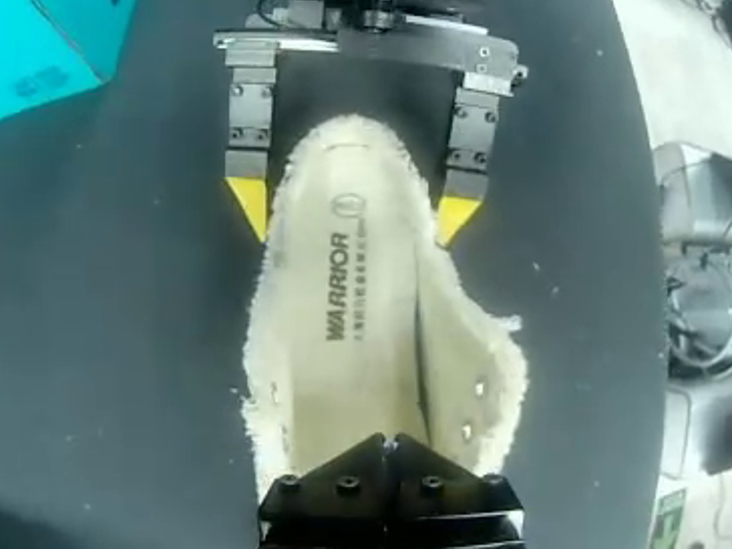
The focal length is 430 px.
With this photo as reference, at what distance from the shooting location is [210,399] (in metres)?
0.213

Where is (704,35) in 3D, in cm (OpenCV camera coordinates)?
(149.9, -109.6, 121.6)

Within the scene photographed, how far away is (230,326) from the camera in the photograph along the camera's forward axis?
218 mm

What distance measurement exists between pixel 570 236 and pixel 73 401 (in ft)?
1.061

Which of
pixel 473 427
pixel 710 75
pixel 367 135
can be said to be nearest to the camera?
pixel 473 427

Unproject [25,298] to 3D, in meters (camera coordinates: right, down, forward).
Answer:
(-0.213, 0.013, 0.202)

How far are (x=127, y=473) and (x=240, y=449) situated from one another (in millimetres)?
76

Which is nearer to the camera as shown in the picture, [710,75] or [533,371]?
[533,371]

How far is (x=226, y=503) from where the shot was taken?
208mm

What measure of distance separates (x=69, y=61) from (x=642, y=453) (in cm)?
45.8

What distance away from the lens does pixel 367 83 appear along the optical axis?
0.239 m

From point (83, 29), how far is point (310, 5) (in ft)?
0.465

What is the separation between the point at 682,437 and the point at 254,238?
1002 millimetres

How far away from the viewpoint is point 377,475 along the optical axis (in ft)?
0.292

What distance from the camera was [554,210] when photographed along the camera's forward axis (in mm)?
247

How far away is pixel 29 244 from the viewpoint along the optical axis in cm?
20.5

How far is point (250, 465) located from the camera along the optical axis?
0.696 ft

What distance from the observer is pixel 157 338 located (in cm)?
21.2

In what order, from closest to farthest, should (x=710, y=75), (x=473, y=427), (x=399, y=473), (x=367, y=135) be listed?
(x=399, y=473) → (x=473, y=427) → (x=367, y=135) → (x=710, y=75)

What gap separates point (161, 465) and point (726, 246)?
1150mm

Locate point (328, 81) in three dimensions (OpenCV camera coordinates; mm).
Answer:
(-23, -116, 236)

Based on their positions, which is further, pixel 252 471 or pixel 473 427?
pixel 252 471
